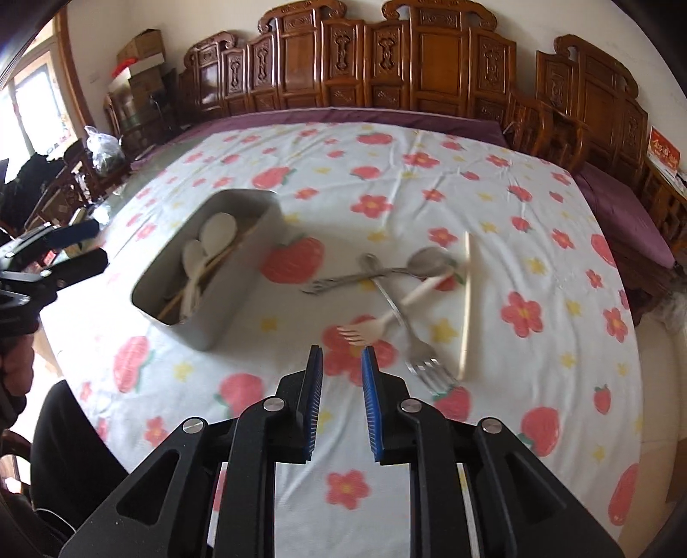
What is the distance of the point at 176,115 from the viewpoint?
4.426 ft

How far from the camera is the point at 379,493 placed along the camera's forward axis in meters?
0.16

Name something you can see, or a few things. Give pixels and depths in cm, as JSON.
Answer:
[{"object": "metal spoon", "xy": [430, 260], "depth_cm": 27.8}, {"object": "white plastic fork", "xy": [365, 333], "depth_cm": 24.5}, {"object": "grey rectangular tray", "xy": [253, 266], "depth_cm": 28.8}, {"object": "metal fork", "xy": [423, 361], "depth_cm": 22.2}, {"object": "pale chopstick", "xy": [467, 301], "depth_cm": 25.3}]

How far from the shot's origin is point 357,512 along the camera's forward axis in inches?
5.91

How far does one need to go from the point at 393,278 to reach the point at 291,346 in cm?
12.8

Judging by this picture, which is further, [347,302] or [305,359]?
[347,302]

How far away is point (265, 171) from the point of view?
46.3cm

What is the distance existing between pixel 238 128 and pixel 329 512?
4.692 feet

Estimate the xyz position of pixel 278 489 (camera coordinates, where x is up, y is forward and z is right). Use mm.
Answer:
(-161, 165, -51)

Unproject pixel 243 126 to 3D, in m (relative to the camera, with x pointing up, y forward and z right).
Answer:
(0.802, 1.058, -0.486)

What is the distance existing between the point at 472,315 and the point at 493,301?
1.32 inches

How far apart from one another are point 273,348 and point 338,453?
0.377 feet

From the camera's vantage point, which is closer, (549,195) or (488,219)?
(488,219)

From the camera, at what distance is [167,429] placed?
0.641 ft

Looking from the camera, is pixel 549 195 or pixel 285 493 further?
pixel 549 195

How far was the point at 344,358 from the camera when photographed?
232 mm

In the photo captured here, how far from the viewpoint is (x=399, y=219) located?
1.106ft

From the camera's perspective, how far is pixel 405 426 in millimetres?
73
